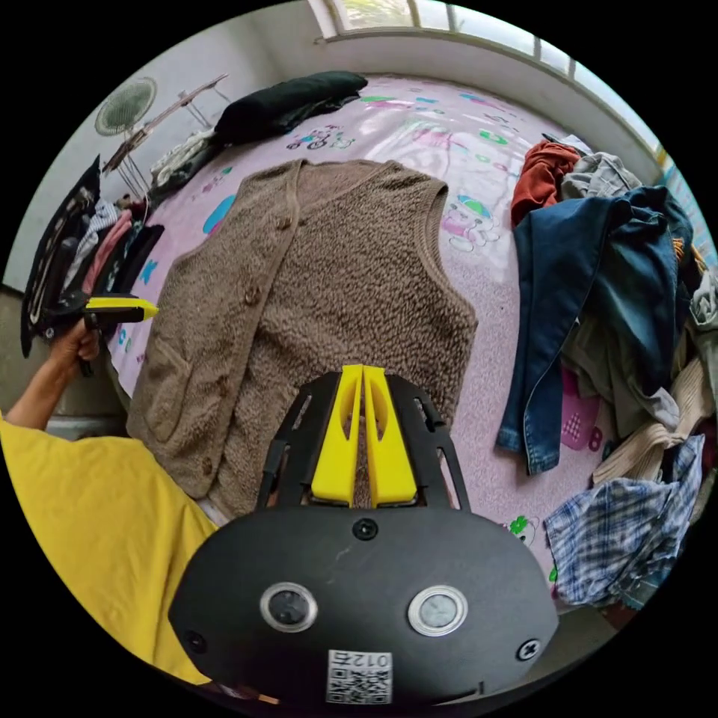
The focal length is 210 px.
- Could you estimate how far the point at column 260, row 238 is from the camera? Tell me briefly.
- It's 24.1 cm away.
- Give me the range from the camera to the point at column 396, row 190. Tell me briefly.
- Close to 25.3 cm.
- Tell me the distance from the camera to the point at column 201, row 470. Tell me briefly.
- Its depth is about 21.9 cm.
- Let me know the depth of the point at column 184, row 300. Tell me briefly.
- Looks like 27.6 cm.
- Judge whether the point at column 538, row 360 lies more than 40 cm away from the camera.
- nope
